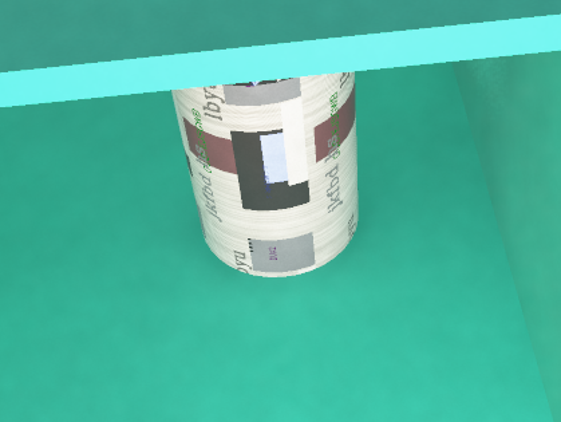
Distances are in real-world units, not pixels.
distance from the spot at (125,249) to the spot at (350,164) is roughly 12.1 centimeters
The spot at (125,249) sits 43.4 centimeters from the camera.
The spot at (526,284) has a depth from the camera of 38.0 centimeters.
